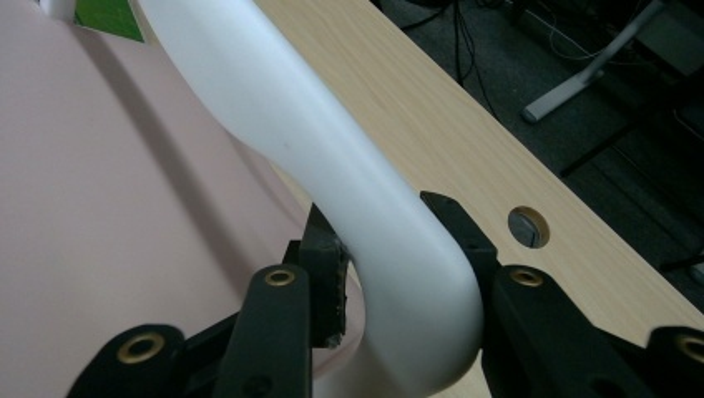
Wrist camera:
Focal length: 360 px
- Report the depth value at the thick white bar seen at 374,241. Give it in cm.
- It's roughly 7.9 cm from the lens.
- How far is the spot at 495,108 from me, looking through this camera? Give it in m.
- Somewhere near 1.369 m.
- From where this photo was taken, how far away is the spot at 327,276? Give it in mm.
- 79 mm.
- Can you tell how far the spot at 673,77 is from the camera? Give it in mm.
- Roughly 1538 mm.
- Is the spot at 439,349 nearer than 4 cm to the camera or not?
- No
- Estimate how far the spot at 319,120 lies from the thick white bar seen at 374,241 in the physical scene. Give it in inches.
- Close to 1.2 in.
